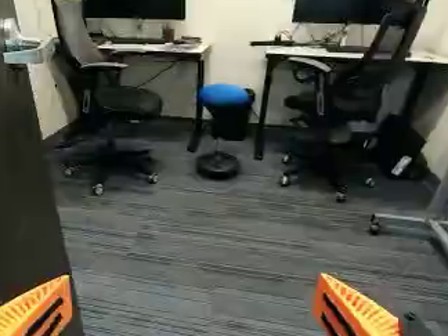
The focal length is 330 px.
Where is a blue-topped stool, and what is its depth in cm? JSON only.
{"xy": [228, 104], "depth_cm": 204.0}
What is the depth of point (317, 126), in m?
2.152
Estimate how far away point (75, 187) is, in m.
2.211
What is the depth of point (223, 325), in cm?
130.4
